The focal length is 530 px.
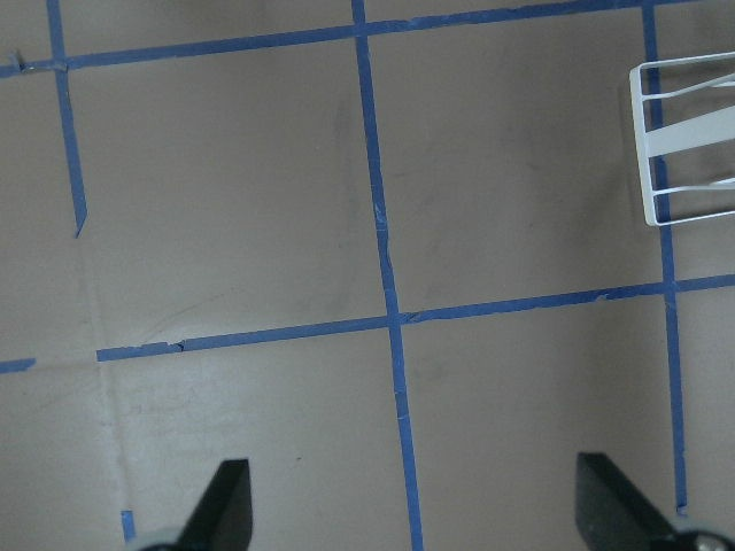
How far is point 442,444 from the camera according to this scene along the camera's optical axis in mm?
462

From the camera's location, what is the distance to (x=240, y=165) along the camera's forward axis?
0.437 meters

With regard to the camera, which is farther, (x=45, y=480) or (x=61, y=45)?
(x=45, y=480)

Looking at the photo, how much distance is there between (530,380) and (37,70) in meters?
0.479

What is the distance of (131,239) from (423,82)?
0.891 ft

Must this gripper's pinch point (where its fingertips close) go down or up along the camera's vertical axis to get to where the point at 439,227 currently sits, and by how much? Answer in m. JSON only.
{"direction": "up", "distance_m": 0.097}

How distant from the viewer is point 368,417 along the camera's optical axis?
0.458 meters

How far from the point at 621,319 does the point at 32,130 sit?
1.682 ft

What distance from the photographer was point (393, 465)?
46.2 centimetres

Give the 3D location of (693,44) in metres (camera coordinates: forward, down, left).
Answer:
(0.437, -0.191, -0.266)

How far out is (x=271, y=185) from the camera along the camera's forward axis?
439mm

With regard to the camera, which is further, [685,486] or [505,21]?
[685,486]

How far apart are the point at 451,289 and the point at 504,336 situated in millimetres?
61

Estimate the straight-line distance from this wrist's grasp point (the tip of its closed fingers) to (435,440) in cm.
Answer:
31.6

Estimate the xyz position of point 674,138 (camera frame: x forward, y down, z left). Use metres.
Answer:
(0.393, -0.101, -0.225)

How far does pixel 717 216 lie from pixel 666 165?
0.205 feet

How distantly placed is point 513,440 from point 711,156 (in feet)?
0.957

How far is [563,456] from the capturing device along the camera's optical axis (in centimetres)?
46.6

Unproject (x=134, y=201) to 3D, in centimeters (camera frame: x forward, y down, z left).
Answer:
(43.7, -6.1, 19.2)

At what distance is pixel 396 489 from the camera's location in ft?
1.524

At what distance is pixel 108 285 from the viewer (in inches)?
17.43

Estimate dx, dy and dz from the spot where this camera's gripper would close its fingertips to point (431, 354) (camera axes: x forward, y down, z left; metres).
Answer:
(0.295, 0.009, -0.040)

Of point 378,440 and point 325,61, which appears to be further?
point 378,440

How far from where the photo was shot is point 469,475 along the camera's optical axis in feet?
1.525

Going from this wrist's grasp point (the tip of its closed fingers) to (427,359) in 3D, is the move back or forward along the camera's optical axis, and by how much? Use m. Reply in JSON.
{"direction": "forward", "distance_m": 0.295}
